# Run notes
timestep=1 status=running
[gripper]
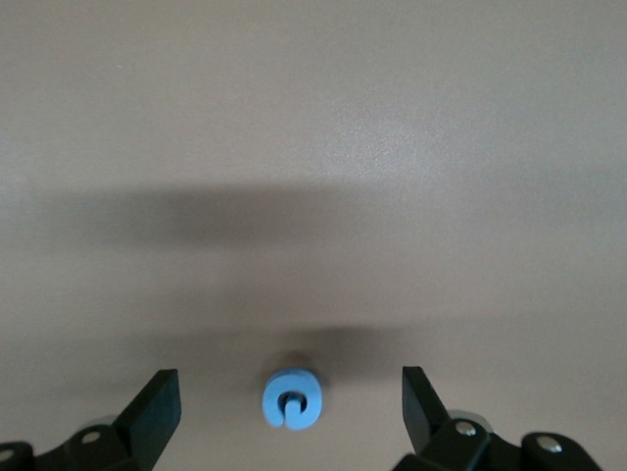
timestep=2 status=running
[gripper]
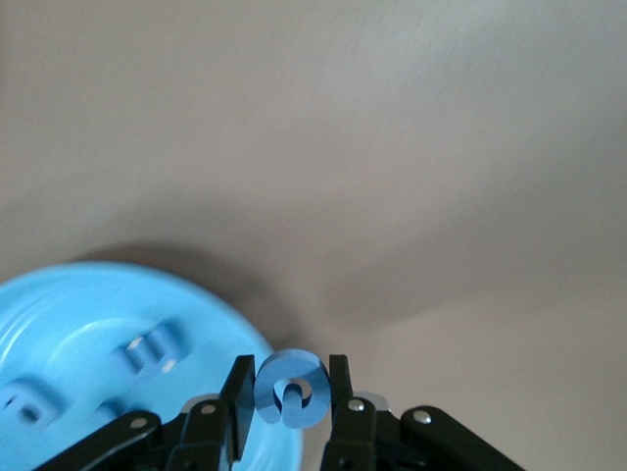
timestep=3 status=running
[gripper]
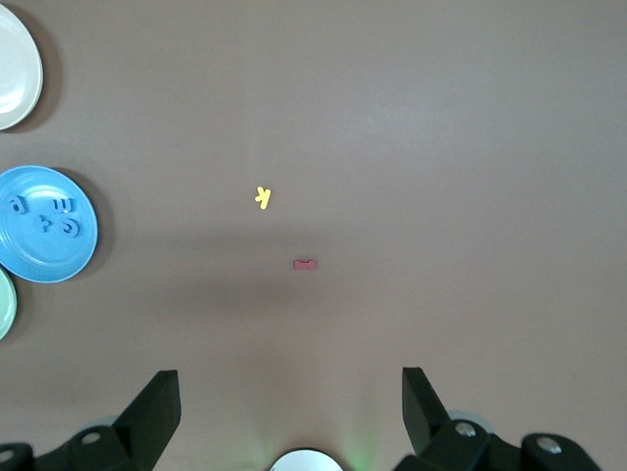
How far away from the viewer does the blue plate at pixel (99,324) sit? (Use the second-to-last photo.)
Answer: It's about 8.2 inches away.
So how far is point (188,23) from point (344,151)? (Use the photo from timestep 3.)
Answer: I get 12.3 inches.
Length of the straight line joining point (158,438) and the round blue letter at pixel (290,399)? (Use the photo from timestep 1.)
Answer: Approximately 3.4 inches.
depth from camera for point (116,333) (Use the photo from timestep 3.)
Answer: The depth is 27.0 inches.
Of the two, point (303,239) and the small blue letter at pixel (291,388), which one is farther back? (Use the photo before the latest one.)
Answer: Point (303,239) is farther.
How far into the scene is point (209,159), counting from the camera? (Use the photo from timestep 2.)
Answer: Close to 7.7 inches.
